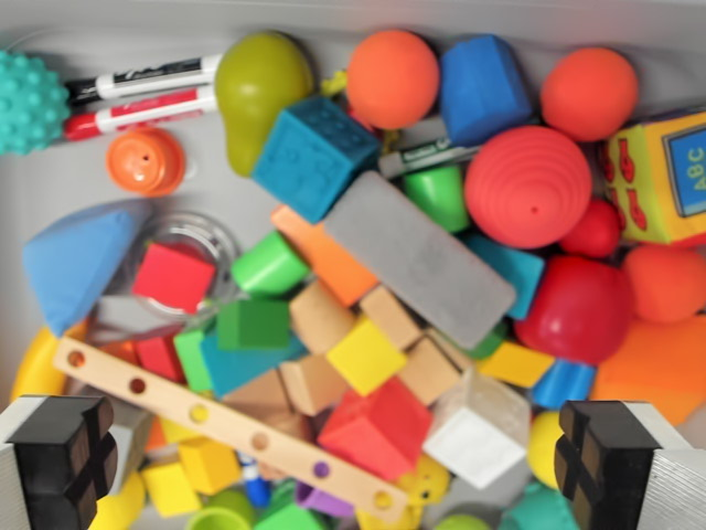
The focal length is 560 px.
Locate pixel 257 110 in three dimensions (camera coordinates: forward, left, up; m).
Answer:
(0.357, 0.066, 0.098)

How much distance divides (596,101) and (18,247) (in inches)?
17.04

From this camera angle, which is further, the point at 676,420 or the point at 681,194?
the point at 676,420

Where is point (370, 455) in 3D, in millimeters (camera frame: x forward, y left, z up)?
(406, -6, -137)

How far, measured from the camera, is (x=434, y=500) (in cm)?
48.3

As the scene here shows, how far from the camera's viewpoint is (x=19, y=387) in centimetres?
42.3

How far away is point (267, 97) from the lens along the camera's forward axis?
35.3cm

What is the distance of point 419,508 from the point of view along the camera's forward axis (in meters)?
0.465

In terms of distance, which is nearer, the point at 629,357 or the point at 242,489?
the point at 629,357

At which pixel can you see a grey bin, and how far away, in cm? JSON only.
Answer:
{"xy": [66, 182], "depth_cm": 42.8}

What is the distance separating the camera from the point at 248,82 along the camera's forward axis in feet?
1.149

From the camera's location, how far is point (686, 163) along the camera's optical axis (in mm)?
355

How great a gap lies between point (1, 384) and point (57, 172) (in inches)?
7.00

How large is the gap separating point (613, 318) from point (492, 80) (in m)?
0.177

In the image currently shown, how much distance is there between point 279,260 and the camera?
399mm

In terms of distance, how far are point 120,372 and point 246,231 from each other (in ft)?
0.463

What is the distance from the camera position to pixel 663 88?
403 millimetres

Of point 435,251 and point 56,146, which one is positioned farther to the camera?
point 56,146
